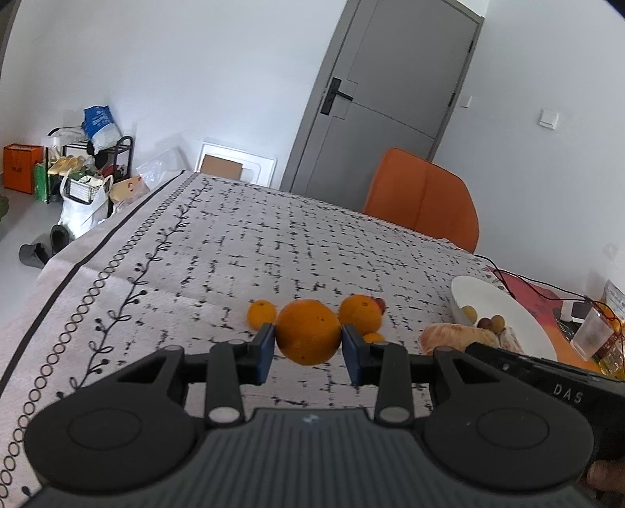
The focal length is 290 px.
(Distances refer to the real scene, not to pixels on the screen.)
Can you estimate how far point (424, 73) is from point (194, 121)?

Point (424, 73) lies at a distance from point (194, 121) of about 1.43 m.

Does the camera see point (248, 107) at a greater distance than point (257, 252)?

Yes.

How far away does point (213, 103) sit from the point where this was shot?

The picture puts point (213, 103) at a depth of 1.44 m.

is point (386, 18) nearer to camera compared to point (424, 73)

Yes.

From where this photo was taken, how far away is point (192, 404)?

The camera is separated from point (192, 404) by 0.15 m.

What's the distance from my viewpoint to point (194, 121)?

Measured from the camera, point (194, 121) is 1.48 m away.

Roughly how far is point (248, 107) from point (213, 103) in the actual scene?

The 3D distance between point (248, 107) and point (213, 103) comes to 0.21 m.

